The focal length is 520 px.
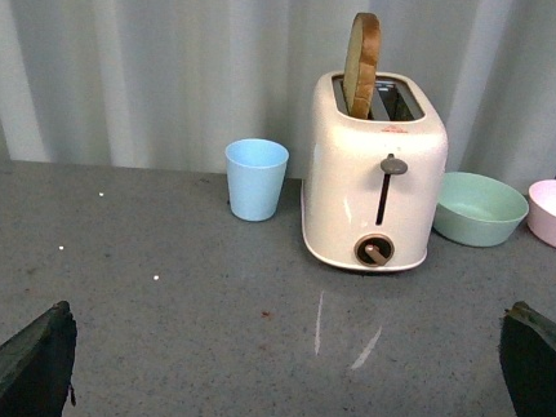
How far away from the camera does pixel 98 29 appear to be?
2.098ft

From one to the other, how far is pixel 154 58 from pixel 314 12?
220 mm

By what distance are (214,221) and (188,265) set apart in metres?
0.097

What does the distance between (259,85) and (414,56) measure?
21.0 cm

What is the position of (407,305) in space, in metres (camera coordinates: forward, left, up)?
(0.538, -0.132, -0.099)

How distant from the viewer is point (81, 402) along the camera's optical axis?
40.2cm

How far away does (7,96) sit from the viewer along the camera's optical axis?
0.695 metres

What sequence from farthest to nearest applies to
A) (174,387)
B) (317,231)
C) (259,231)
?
(259,231), (317,231), (174,387)

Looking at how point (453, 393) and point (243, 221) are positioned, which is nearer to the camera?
point (453, 393)

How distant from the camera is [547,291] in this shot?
0.580 m

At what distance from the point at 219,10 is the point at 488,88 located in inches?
14.68

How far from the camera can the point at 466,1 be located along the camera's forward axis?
25.17 inches

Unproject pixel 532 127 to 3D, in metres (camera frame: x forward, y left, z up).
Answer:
(0.711, -0.338, 0.108)

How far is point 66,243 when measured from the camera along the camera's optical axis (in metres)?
0.583

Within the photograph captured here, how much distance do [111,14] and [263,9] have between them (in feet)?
0.624

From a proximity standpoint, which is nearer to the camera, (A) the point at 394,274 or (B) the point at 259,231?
(A) the point at 394,274

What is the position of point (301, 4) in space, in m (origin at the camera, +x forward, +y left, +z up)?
(0.662, -0.029, 0.260)

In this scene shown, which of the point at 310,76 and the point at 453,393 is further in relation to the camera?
the point at 310,76

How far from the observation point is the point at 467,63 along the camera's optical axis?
2.197 feet

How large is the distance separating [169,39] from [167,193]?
0.206 meters

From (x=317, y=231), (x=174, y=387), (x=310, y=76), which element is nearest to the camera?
(x=174, y=387)

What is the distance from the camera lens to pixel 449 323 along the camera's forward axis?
0.521 m

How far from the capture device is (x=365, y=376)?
0.453 metres
